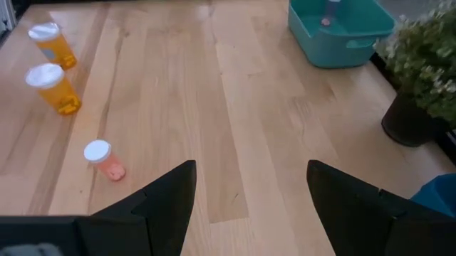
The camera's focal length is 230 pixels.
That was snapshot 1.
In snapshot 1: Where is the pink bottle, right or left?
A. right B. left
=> B.
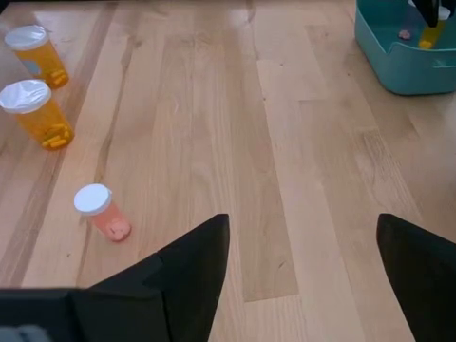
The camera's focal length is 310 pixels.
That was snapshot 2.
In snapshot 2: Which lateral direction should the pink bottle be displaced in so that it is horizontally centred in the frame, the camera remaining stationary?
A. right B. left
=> A.
